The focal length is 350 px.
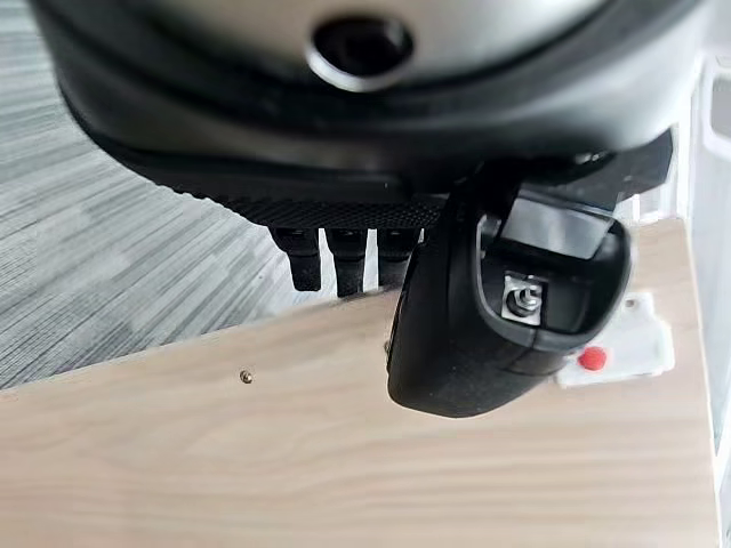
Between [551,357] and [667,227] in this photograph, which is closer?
[551,357]

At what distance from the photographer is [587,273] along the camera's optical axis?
5.6 cm

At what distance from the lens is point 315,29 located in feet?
0.140

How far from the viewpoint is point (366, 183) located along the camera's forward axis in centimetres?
6.2

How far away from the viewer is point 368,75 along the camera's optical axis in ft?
0.156

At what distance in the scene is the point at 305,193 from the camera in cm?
6.5

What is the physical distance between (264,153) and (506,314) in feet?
0.153

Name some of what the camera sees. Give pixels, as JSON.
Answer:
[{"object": "white catch", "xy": [623, 341]}, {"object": "door", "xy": [342, 456]}]

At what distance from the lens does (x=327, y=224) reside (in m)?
0.089

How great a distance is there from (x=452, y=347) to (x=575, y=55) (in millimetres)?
44

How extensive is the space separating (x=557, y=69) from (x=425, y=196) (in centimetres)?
3.0

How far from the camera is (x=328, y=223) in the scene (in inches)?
3.49

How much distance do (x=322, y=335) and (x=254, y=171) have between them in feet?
0.386

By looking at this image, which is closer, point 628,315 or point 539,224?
point 539,224

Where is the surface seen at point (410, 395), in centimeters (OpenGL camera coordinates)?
(0.7, -2.5, -8.0)

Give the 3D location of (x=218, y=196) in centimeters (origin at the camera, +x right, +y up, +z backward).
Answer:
(-3.4, 1.9, -7.2)

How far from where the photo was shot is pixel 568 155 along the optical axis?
5.4cm

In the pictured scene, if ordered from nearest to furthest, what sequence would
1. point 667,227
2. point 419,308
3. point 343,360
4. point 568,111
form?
point 568,111 → point 419,308 → point 667,227 → point 343,360
